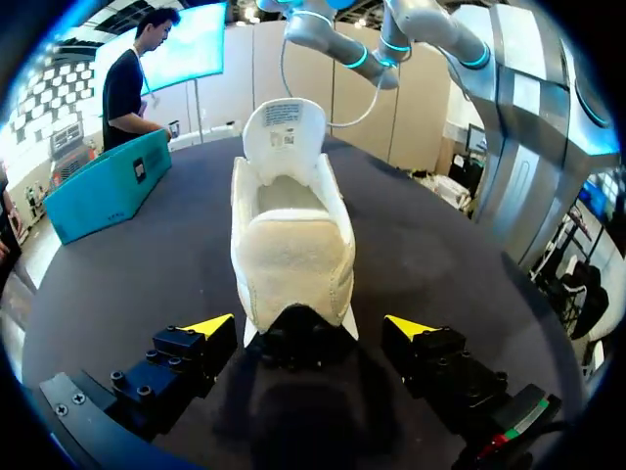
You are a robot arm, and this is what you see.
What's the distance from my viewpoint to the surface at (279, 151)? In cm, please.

17.6 cm.

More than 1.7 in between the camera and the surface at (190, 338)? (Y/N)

Y.

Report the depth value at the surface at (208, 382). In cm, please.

Roughly 6.1 cm.

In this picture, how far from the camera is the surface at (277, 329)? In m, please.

Roughly 0.102 m.

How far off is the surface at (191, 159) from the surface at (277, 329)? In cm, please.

Straight line: 70.9 cm.

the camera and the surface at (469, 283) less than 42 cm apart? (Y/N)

Y.

